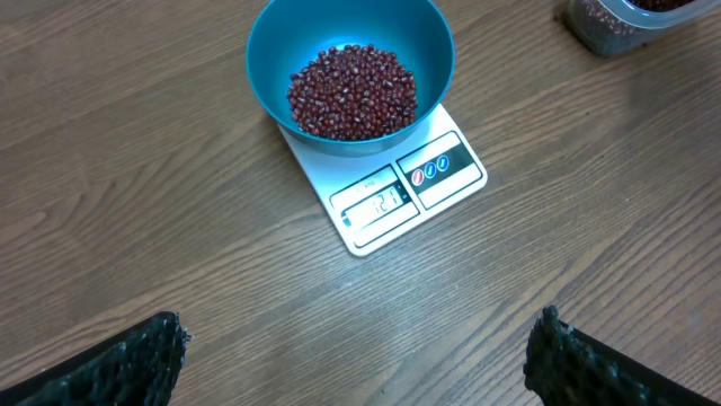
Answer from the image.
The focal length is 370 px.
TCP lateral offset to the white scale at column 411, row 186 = right 2 inches
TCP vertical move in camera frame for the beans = up
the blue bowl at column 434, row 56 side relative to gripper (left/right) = right
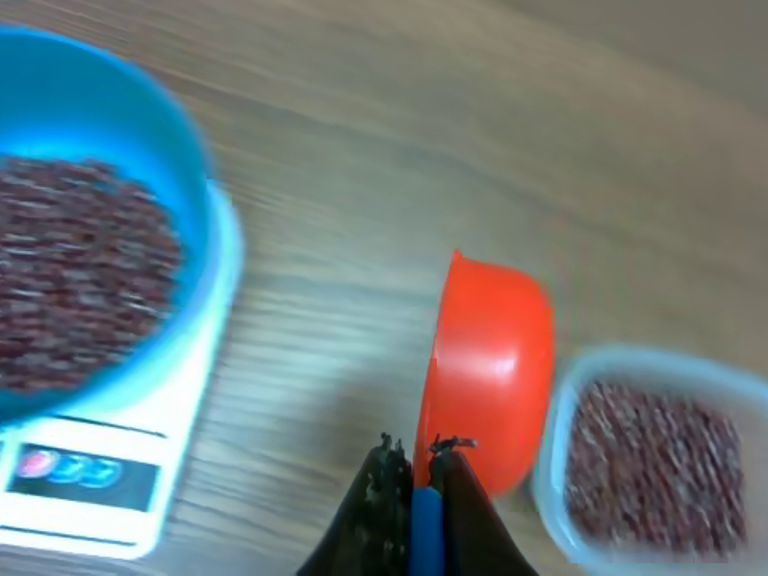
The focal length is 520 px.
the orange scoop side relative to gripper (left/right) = right
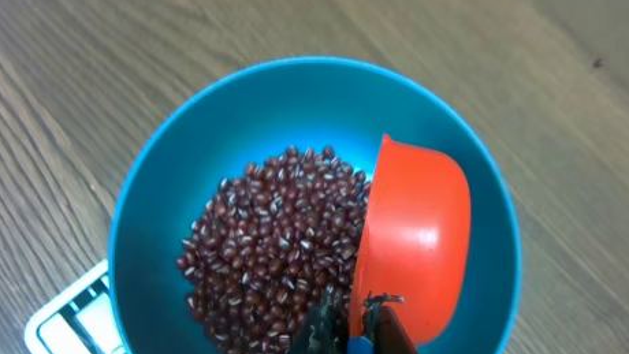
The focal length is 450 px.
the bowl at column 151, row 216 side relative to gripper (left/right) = left
